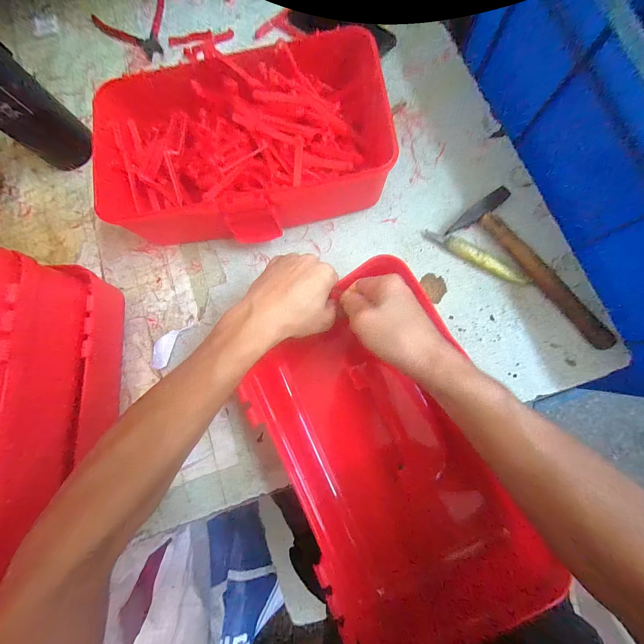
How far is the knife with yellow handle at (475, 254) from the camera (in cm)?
35.0
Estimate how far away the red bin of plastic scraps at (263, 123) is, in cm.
35.5
